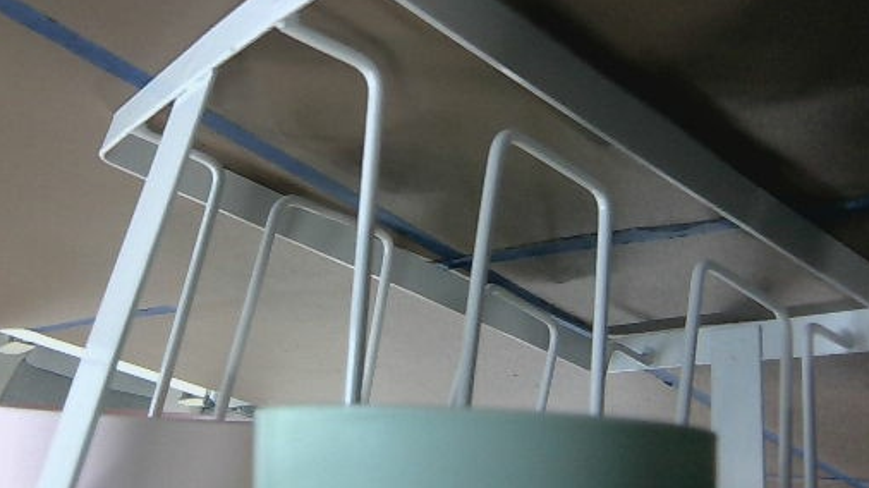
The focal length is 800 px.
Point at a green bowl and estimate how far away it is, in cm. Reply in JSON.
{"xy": [344, 475], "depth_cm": 10.4}
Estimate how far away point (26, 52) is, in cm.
21.5
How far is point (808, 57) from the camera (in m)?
0.160
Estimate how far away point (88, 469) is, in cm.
18.8
